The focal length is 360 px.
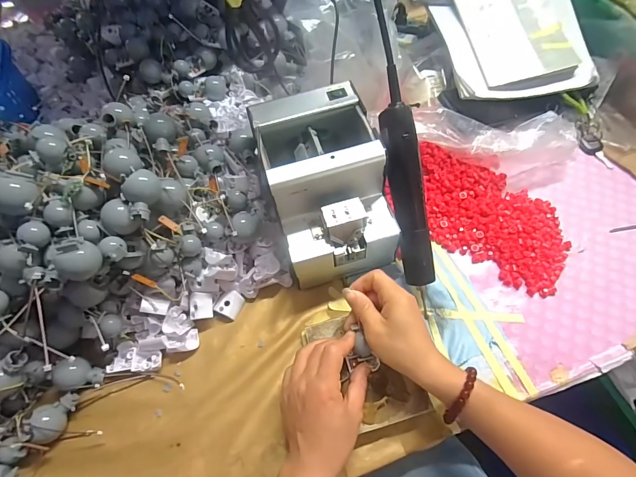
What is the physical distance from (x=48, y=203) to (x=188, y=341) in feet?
0.662

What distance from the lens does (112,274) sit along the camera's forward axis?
404 mm

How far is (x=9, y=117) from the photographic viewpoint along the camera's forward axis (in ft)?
1.940

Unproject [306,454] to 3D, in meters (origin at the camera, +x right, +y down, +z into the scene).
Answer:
(-0.010, 0.182, 0.305)

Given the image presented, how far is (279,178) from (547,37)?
0.523 metres

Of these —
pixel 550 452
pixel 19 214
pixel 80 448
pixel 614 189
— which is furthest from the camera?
pixel 614 189

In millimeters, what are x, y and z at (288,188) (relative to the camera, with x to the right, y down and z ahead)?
(-30, -51, 372)

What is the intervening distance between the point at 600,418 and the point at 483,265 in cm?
38.5

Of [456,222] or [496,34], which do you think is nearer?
[456,222]

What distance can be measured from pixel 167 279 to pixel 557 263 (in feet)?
1.576

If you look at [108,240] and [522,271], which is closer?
[108,240]

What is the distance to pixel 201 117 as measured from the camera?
48.6cm

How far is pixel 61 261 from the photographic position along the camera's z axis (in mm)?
325

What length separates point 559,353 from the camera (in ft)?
1.296

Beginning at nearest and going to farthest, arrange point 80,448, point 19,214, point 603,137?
point 19,214
point 80,448
point 603,137

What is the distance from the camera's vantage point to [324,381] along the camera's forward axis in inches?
12.48

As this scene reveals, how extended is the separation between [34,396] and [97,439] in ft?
0.281

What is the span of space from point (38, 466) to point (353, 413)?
0.335 meters

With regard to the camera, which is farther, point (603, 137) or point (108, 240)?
point (603, 137)

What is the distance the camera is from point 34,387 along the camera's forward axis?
391 millimetres

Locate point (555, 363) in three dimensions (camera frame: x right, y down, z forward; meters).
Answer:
(0.255, 0.134, 0.390)

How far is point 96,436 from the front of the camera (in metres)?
0.383

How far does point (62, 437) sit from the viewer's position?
1.267 feet
